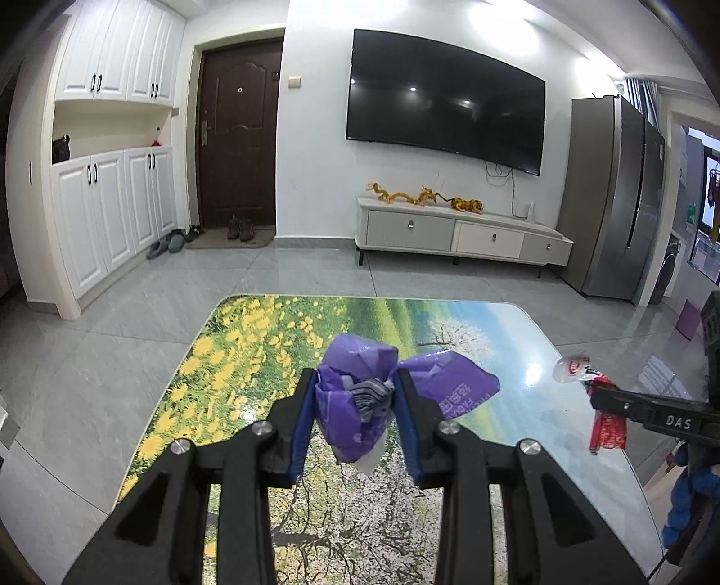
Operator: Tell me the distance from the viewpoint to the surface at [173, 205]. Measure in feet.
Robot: The surface at [173, 205] sits about 7 feet away.
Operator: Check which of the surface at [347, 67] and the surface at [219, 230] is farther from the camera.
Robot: The surface at [219, 230] lies farther out.
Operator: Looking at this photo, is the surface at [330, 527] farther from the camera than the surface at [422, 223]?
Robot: Nope
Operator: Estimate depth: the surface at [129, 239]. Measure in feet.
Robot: About 5 feet.
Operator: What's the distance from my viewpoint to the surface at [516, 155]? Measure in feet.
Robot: It's 5 feet away.
